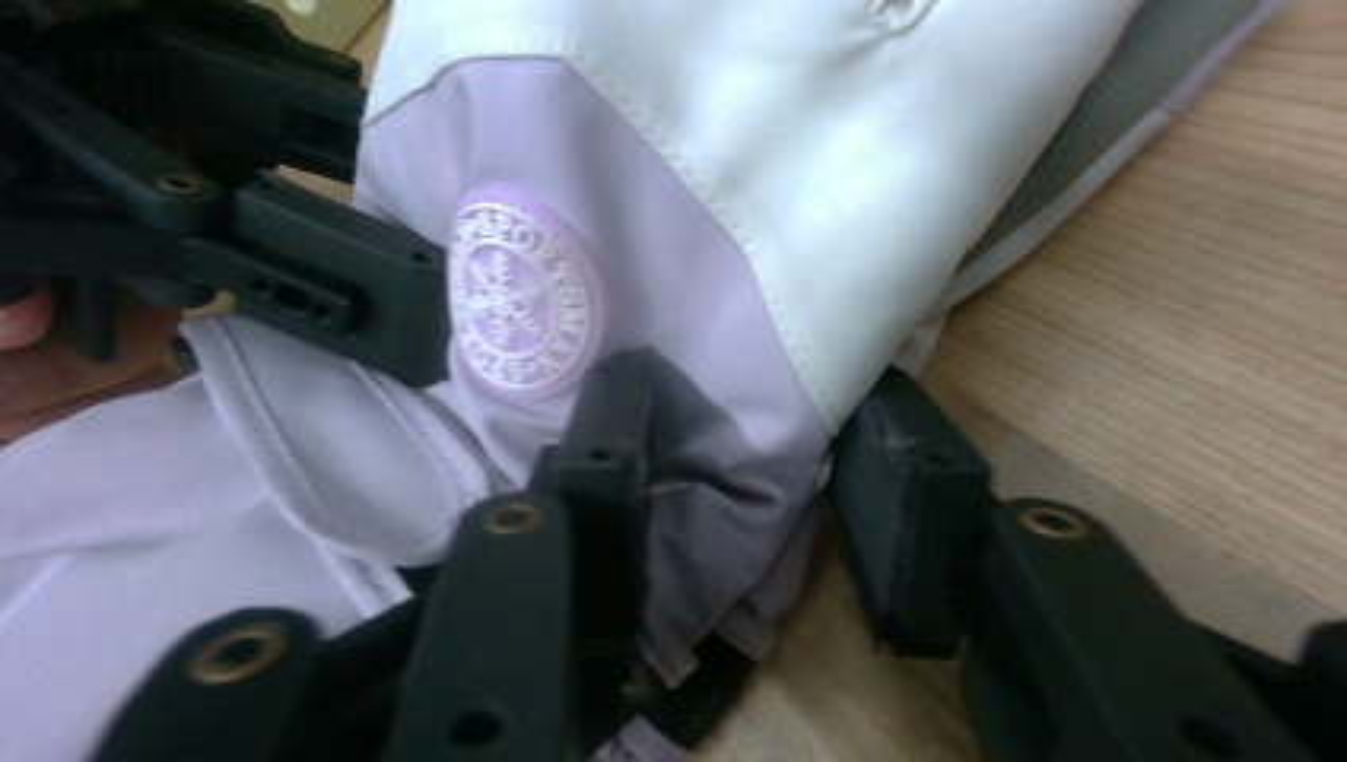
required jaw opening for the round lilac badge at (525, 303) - 20 millimeters.
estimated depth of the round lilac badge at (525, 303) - 90 millimeters.
